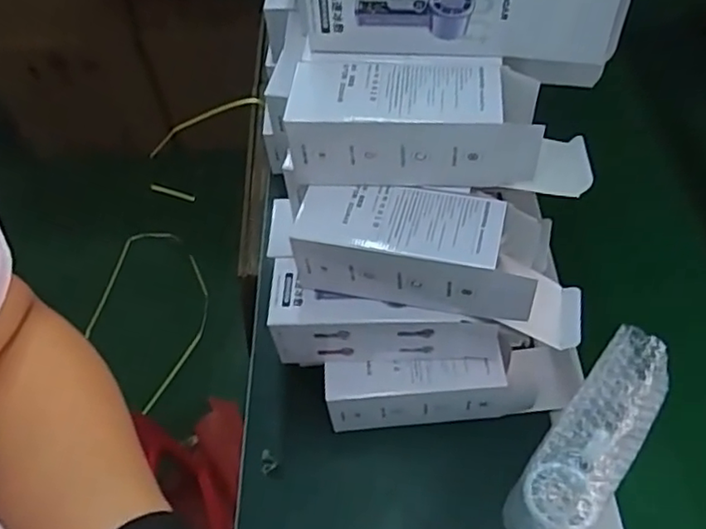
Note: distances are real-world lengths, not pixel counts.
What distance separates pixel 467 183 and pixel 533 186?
0.172ft

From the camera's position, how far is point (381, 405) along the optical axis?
0.575 meters

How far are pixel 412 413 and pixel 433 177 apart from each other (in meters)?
0.220

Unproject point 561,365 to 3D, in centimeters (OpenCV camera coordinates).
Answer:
(20.9, 10.1, 64.0)

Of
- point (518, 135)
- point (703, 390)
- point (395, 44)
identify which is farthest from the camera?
point (703, 390)

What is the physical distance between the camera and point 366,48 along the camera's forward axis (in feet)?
1.669

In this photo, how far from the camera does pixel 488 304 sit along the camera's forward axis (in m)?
0.500

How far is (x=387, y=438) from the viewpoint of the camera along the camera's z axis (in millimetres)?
619

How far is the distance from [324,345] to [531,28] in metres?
0.305

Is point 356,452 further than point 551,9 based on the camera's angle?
Yes

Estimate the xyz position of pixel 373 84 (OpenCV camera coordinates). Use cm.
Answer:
(1.6, -14.0, 50.0)

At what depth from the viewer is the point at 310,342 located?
1.830 feet

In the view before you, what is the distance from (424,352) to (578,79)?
26.7 centimetres

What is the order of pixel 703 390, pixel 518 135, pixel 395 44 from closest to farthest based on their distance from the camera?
pixel 518 135 → pixel 395 44 → pixel 703 390

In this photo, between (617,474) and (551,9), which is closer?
(551,9)

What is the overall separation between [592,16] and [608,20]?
0.011 metres

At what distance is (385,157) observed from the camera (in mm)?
495

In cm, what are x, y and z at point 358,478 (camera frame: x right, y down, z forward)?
(0.6, 20.1, 60.1)

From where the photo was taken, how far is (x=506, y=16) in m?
0.471

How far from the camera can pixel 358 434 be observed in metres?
0.621

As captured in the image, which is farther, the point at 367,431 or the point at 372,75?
the point at 367,431

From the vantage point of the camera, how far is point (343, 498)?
59.4 cm

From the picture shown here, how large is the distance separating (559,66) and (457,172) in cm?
11.7
